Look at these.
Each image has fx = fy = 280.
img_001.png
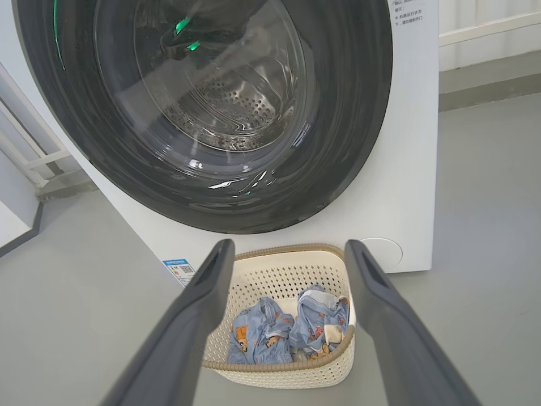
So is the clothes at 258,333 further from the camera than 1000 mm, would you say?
No
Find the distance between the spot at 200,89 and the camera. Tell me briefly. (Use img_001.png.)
About 413 mm.
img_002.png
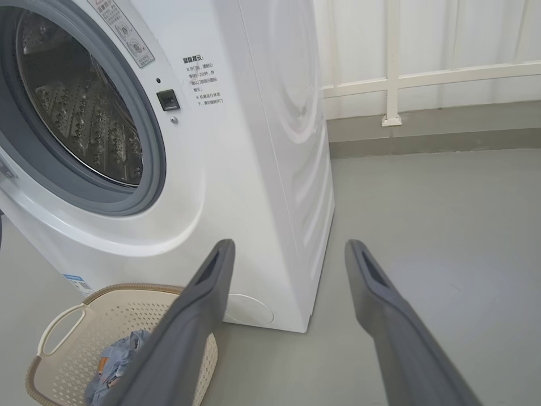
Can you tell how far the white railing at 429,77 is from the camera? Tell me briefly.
Estimated at 883 mm.
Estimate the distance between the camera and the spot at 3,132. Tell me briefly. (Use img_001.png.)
Somewhere near 1265 mm.
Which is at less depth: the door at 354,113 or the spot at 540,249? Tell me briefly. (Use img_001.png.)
The door at 354,113 is closer.
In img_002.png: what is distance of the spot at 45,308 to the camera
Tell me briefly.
That's 735 mm.
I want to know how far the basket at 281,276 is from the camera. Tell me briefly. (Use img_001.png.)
Somewhere near 555 mm.
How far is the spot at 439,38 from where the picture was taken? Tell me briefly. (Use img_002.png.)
Its depth is about 864 mm.
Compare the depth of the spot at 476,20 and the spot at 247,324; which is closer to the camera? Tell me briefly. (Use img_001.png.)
The spot at 247,324.
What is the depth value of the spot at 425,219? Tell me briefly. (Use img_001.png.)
Looks like 434 mm.
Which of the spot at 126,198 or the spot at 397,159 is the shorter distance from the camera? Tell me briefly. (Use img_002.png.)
Going with the spot at 126,198.
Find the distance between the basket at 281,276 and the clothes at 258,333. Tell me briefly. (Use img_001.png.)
Straight line: 119 mm.
